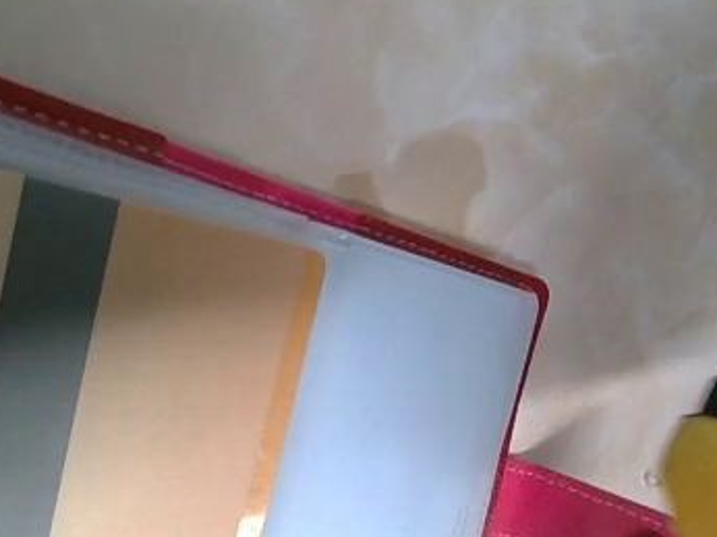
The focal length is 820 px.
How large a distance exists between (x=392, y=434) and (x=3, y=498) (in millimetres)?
73

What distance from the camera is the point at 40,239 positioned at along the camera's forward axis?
0.348ft

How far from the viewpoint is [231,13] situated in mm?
131

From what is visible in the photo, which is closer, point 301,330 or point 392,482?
point 301,330

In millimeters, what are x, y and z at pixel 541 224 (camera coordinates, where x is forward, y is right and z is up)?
(188, 41, 9)

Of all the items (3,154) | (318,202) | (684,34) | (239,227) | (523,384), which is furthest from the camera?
(684,34)

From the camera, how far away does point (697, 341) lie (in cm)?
24.3

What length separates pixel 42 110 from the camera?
0.361 feet

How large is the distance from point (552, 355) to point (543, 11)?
77 millimetres

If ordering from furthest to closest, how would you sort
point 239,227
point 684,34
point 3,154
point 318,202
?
point 684,34
point 318,202
point 239,227
point 3,154

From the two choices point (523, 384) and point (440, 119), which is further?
point (523, 384)

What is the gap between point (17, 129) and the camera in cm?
10.6

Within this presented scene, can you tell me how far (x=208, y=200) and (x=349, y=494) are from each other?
0.200 feet

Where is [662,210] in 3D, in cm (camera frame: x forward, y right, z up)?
(22.0, 7.9, 1.5)

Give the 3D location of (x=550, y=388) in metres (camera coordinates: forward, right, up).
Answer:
(0.200, 0.046, -0.029)

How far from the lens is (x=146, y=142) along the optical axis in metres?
0.12

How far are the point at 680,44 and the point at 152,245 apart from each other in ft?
0.51

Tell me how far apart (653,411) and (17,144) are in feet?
0.62

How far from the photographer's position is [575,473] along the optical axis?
212 mm

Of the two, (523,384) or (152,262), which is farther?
(523,384)

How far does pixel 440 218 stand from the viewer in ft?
0.55

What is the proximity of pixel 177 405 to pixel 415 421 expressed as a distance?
0.175 feet

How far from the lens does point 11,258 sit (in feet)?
0.34
